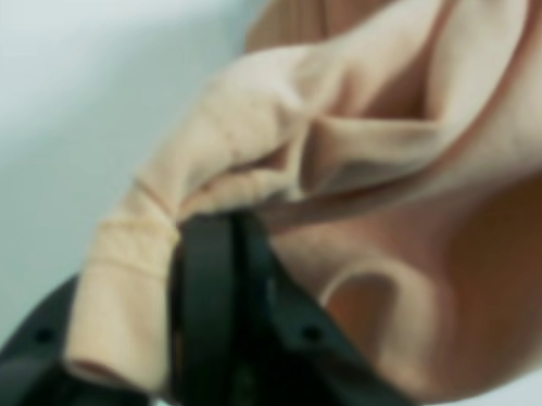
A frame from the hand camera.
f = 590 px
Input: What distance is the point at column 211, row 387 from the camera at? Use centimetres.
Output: 9.1 cm
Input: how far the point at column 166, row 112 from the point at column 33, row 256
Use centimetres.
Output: 7.7 cm
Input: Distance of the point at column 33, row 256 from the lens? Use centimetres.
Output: 22.0 cm
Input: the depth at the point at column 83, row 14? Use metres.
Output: 0.248 m
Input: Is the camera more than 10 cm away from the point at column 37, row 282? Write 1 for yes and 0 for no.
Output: 1
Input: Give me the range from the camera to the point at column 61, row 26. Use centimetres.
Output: 24.7 cm
